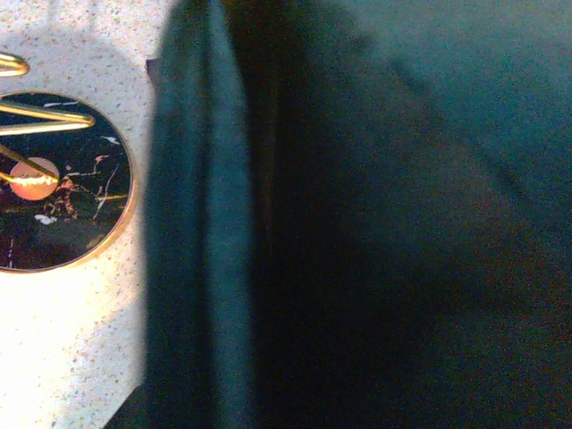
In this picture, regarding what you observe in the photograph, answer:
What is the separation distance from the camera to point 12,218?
27.5 cm

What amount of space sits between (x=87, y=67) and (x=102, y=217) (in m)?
0.150

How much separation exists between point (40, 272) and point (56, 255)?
0.056 feet

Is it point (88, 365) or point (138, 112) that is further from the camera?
point (138, 112)

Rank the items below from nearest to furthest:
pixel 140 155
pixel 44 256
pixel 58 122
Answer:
pixel 58 122 → pixel 44 256 → pixel 140 155

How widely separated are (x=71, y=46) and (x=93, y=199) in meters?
0.156

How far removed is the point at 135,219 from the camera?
1.029ft

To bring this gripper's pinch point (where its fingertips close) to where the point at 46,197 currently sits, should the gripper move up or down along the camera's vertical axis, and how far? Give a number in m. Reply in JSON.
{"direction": "up", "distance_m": 0.048}

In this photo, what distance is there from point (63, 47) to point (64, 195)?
0.484 ft

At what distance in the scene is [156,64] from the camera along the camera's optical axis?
1.095ft

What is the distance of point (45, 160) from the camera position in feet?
0.938

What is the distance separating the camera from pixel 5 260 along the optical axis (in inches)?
10.64

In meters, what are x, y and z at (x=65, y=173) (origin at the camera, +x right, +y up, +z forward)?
(-0.184, 0.034, 0.288)

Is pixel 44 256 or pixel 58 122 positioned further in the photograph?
pixel 44 256

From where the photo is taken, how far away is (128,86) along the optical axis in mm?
330

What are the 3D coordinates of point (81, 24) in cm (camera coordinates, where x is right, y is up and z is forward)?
(-19.5, 18.1, 32.9)

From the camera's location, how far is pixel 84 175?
11.45 inches

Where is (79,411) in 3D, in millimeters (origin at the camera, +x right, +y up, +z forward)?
(-170, -163, 283)

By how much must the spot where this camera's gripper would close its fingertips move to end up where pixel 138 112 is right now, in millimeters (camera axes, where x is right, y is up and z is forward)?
(-142, 131, 235)

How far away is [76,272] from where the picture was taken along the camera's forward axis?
0.298 meters

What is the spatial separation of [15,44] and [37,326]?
254 millimetres

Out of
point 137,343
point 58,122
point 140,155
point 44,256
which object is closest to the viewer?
point 58,122

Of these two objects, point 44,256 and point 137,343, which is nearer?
point 44,256

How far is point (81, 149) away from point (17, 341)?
16.6cm

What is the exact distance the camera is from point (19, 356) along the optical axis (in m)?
0.280

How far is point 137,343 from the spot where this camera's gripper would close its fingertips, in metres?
0.257
